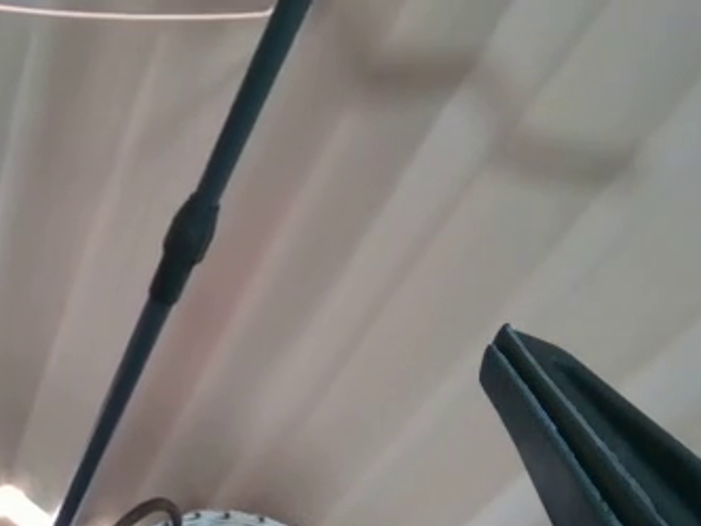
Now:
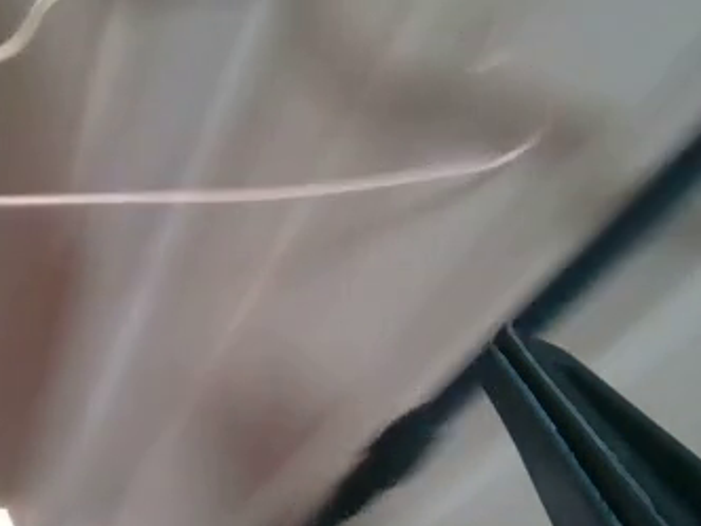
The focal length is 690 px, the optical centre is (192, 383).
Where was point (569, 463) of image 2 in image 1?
on the gripper
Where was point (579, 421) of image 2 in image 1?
on the gripper
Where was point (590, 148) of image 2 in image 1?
out of view
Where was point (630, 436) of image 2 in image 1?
on the gripper
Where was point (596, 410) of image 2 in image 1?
on the gripper
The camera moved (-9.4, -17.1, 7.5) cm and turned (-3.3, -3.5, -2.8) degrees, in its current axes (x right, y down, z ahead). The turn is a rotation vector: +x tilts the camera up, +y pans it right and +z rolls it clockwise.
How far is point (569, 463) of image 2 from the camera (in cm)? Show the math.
In image 1: it moves with the camera, so can't triangulate
Depth by eye ≈ 11.0 cm
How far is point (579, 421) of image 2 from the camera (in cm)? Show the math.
In image 1: it moves with the camera, so can't triangulate
Depth by eye ≈ 11.3 cm
